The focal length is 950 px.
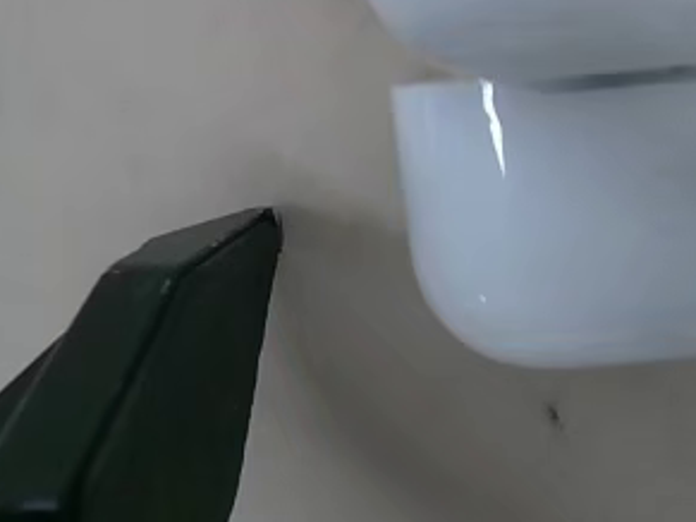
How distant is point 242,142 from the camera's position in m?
0.102

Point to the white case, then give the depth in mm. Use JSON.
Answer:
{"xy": [658, 216], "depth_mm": 80}

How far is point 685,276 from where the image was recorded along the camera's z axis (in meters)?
0.081

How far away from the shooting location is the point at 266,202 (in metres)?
0.103

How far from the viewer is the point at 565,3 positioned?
0.068 m

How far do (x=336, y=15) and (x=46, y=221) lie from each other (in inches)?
1.53

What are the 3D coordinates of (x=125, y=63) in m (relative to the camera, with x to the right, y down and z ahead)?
(-0.023, -0.021, 0.103)

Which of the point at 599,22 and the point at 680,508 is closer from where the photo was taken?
the point at 599,22

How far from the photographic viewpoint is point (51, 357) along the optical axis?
73 mm

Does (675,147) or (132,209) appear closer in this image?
(675,147)

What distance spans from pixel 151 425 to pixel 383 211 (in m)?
0.036

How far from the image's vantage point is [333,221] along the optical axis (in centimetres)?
10.0

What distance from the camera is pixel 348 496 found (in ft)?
0.339

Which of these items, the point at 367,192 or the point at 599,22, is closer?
the point at 599,22

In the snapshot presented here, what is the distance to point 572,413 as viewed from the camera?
3.80 inches

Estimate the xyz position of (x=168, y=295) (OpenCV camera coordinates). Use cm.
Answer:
(-1.3, 0.3, 7.6)
